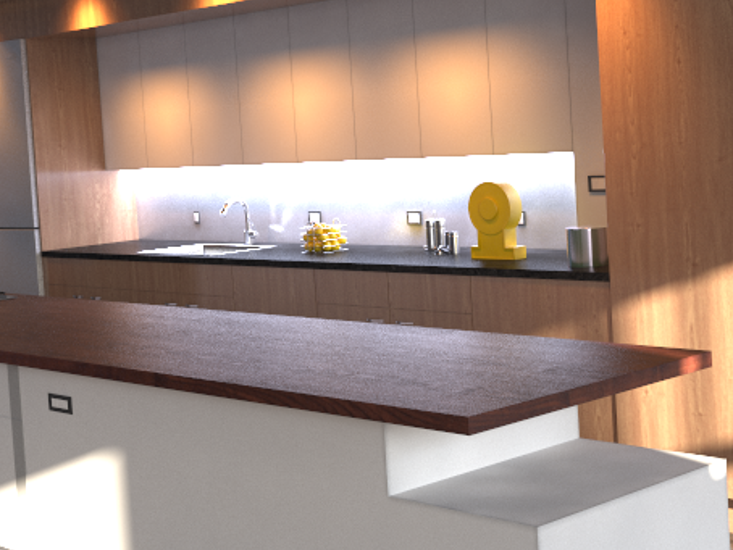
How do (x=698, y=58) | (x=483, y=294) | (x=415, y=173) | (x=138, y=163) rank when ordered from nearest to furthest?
(x=698, y=58) < (x=483, y=294) < (x=415, y=173) < (x=138, y=163)

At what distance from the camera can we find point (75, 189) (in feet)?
30.9

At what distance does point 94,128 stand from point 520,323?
13.5 ft

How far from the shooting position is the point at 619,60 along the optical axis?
594 centimetres

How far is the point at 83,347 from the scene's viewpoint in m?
5.37

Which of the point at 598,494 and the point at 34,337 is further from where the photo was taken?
the point at 34,337

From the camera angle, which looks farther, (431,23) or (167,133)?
(167,133)

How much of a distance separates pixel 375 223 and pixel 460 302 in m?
1.55

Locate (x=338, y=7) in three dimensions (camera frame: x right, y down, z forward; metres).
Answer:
(-0.16, -1.48, 7.83)

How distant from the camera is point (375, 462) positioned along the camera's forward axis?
13.7 feet

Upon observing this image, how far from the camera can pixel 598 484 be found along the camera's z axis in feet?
13.7

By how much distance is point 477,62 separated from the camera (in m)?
7.19

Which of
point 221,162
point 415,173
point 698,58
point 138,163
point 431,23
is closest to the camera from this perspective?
point 698,58

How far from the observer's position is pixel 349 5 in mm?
7771

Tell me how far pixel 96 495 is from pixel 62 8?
4405 millimetres

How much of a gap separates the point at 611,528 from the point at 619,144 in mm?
2358

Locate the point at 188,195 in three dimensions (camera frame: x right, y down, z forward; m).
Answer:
(-1.18, -0.52, 9.36)

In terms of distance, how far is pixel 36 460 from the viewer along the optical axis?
18.2ft

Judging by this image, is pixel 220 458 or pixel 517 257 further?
pixel 517 257

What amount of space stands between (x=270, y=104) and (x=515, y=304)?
2482 mm

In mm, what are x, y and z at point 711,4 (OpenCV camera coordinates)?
(1328, -1052, 5609)

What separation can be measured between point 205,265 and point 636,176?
2.93 meters

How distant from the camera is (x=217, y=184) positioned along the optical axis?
9134 mm
